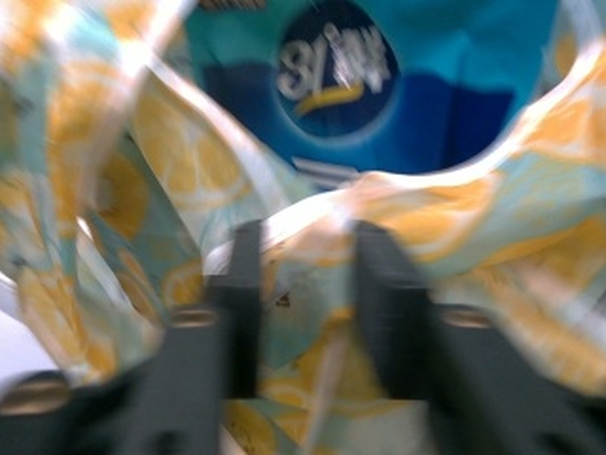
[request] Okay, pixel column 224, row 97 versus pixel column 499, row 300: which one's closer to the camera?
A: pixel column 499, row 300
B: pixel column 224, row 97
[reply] A
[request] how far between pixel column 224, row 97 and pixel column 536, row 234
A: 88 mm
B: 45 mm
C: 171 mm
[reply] C
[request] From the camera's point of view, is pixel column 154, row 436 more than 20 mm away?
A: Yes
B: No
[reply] A
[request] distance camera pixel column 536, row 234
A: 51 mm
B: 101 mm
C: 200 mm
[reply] B
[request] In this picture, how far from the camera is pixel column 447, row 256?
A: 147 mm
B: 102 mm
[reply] B
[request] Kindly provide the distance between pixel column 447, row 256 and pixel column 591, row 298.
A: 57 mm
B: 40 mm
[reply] B
